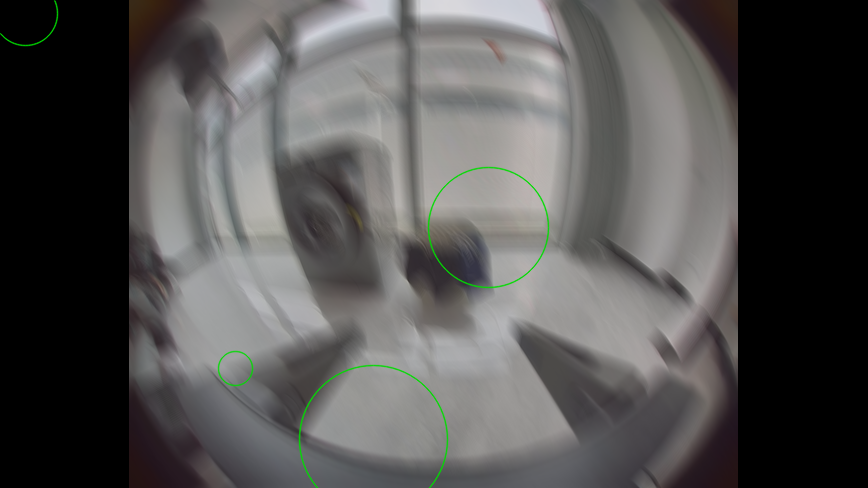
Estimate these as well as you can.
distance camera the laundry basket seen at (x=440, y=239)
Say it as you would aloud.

One hundred two centimetres

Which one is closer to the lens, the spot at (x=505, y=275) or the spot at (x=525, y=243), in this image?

The spot at (x=505, y=275)

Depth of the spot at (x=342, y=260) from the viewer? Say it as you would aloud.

Eighty-five centimetres

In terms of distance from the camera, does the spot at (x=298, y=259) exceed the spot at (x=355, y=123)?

No

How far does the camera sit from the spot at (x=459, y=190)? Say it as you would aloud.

One hundred forty-five centimetres

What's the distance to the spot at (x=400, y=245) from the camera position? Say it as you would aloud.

One hundred fifty-eight centimetres

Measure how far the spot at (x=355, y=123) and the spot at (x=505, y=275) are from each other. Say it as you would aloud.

One hundred seventy-five centimetres

